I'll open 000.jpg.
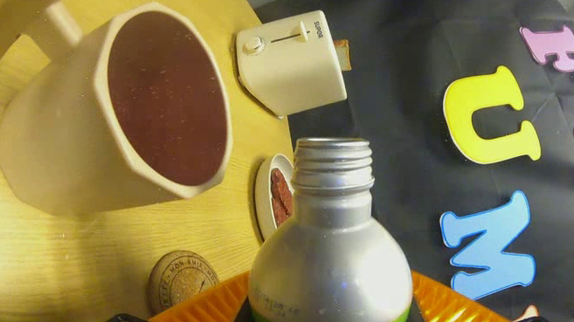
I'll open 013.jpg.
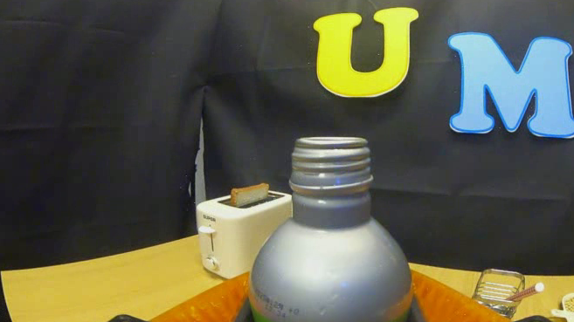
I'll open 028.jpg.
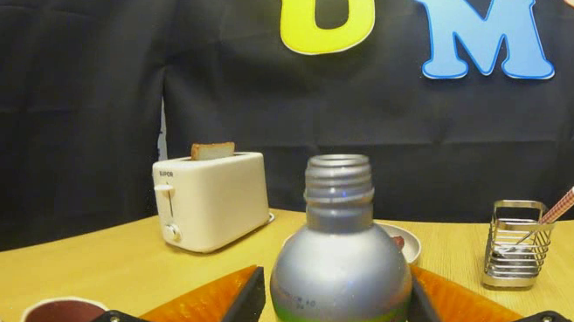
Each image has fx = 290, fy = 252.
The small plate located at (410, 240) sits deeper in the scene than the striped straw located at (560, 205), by 0.170 meters.
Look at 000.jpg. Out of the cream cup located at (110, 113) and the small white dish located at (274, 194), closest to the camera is the cream cup.
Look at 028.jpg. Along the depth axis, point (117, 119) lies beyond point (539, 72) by 0.461 meters.
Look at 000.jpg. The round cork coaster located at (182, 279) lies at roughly 0.189 meters from the camera.
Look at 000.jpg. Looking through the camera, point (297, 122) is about 0.768 meters away.
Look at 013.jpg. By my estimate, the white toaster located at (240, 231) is 0.501 meters from the camera.
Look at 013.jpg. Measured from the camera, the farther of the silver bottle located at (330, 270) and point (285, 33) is point (285, 33).
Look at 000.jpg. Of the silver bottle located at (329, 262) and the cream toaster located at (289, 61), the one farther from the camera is the cream toaster.
